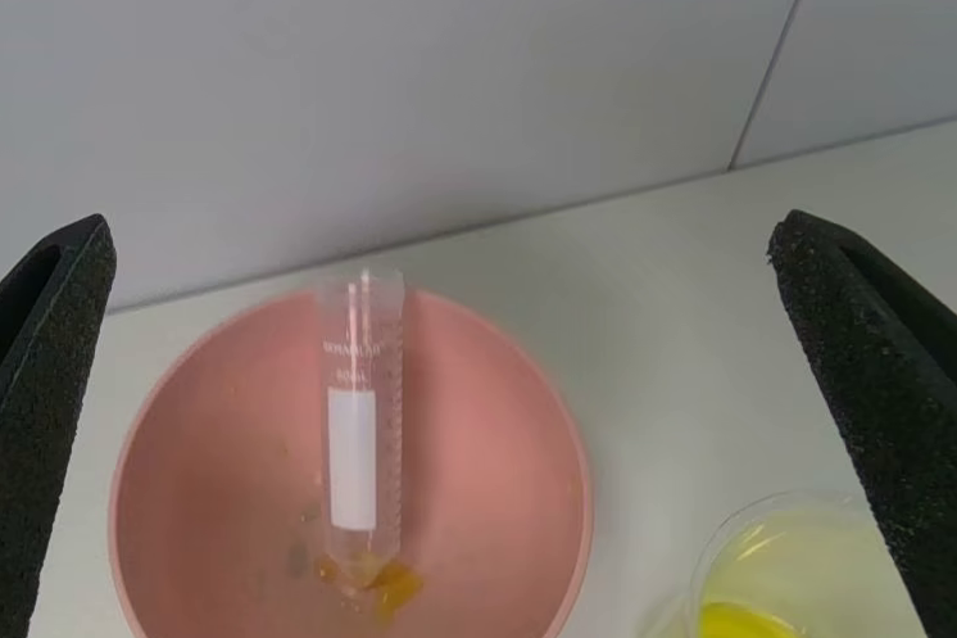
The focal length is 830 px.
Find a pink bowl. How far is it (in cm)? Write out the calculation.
Location: (576, 482)
Opposite edges: (112, 500), (589, 500)
Size in pixels = 589 − 112 = 477 px
Physical size ≈ 14.7 cm
Distance from the camera = focal length × physical size / size in pixels = 830 × 14.7 / 477 = 25.6 cm
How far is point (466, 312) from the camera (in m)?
0.285
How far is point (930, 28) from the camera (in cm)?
36.6
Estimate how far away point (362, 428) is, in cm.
27.8
